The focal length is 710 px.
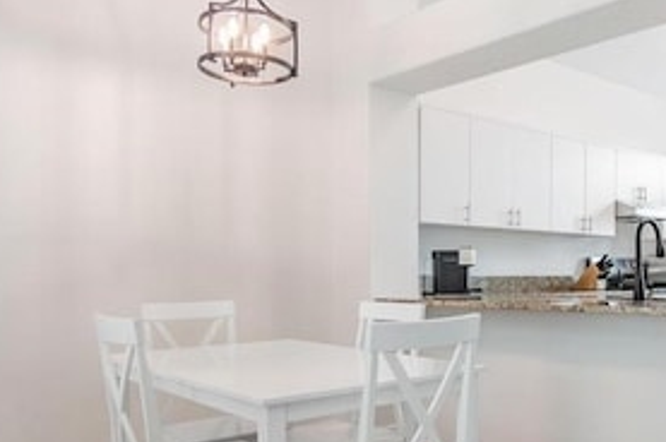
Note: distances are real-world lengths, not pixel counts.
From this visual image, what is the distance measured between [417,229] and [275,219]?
83 cm

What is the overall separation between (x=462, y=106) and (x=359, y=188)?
44.6 inches

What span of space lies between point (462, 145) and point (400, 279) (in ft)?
3.41

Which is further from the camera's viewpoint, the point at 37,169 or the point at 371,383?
the point at 37,169

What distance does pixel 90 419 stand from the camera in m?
3.61

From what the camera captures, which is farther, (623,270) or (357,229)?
(623,270)

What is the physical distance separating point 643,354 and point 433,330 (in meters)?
1.62

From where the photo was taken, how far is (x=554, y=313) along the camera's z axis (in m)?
3.36

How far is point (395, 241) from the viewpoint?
4.16 meters

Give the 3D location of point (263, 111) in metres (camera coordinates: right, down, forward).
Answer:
(-0.35, -0.59, 4.21)

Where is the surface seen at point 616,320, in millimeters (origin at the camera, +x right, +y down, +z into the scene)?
(1312, 458, 3081)

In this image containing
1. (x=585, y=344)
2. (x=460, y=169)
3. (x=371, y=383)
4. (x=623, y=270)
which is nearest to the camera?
(x=371, y=383)

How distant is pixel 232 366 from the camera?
2.43 metres

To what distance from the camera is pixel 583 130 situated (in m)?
5.60

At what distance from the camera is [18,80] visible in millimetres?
3566

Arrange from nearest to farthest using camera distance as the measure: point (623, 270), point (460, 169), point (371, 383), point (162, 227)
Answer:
point (371, 383)
point (162, 227)
point (460, 169)
point (623, 270)

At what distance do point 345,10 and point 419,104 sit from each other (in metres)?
0.69

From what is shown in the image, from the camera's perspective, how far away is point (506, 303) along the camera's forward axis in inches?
131

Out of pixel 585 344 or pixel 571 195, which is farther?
pixel 571 195

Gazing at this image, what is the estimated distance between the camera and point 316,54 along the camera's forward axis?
449 cm

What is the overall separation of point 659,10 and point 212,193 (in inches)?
94.4

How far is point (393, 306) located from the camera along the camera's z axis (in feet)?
9.55

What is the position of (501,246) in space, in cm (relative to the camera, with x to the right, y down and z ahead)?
(132, 20, 537)
